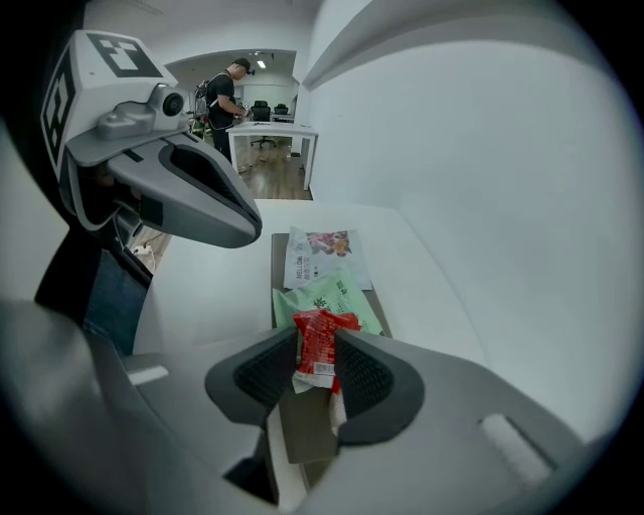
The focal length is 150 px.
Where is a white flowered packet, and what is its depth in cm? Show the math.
Pixel: (325, 255)
Edge pixels: (286, 258), (364, 258)
Size in pixels = 364 - 286 = 78 px
Real size: about 9.6 cm
Depth = focal length * real size / size in pixels = 150 * 9.6 / 78 = 18.5 cm
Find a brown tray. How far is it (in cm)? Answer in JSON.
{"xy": [278, 265], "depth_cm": 16.7}
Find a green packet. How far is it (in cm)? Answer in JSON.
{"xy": [327, 299], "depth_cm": 14.3}
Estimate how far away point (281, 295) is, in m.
0.134
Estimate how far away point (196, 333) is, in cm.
15.8
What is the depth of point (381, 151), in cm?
50.6
